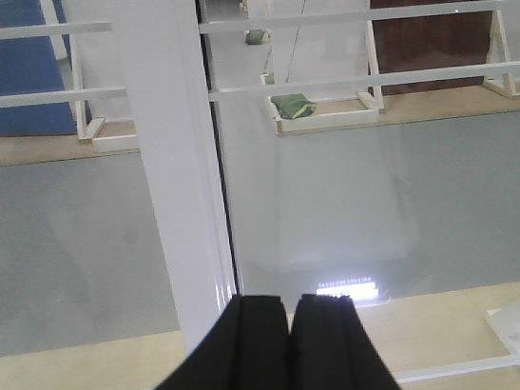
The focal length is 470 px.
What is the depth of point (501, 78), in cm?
52.8
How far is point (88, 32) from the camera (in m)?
0.453
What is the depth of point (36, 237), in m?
0.563
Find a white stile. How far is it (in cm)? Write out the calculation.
Location: (175, 190)
Edges: (147, 176), (217, 166)
Apparent span = sqrt((217 - 147)^2 + (176 - 166)^2) = 71 px
Physical span ≈ 7.8 cm
Distance = focal length * physical span / apparent span = 470 * 7.8 / 71 = 51.6 cm
